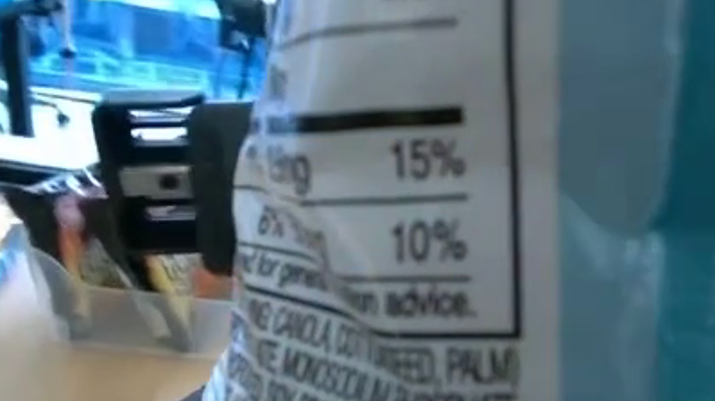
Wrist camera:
- Is the point at [151, 158] more distant from the camera than 40 cm?
A. Yes
B. No
- B.
- Report the depth value at the point at [18, 187].
A. 27.8 cm
B. 19.7 cm
C. 39.1 cm
D. 55.1 cm
- D.
- Depth comparison between the point at [262, 391] and the point at [92, 251]: which is farther?
A. the point at [262, 391]
B. the point at [92, 251]
- B.
- camera to the point at [11, 4] distance pls
A. 365.9 cm
B. 171.5 cm
C. 80.3 cm
- B.
